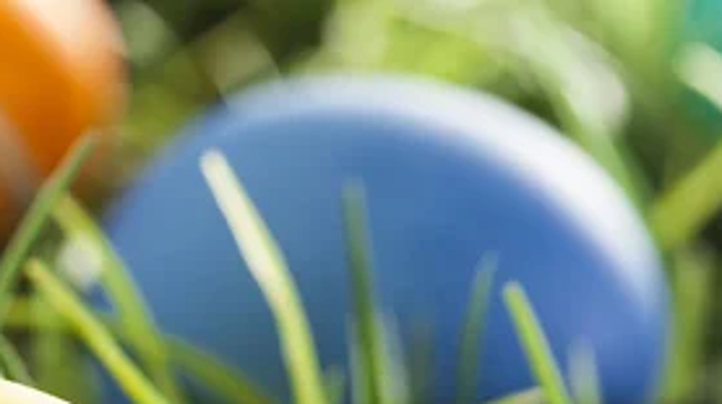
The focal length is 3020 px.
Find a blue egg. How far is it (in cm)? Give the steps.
Pixel: (418, 248)
Edges: (126, 191), (668, 301)
Span in the image = √((668 − 126)² + (301 − 191)²) = 553 px
True span ≈ 6.0 cm
Depth = focal length × true span / span in the image = 3020 × 6.0 / 553 = 32.8 cm
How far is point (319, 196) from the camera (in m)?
0.327
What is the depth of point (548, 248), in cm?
32.3
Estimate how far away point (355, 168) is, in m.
0.329
